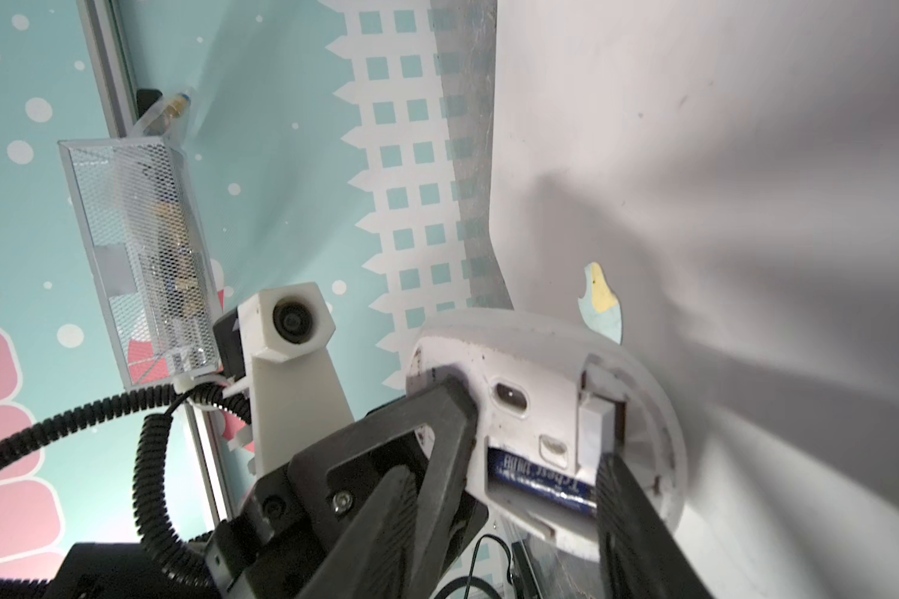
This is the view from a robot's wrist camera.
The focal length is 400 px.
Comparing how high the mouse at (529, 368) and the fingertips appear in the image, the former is higher.
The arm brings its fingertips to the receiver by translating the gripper 25 mm right, 9 mm up and 11 mm forward.
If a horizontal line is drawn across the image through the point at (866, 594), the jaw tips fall above it.
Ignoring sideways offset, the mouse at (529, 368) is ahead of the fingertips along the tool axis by 27 mm.
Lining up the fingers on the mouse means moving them 8 mm right and 14 mm up.
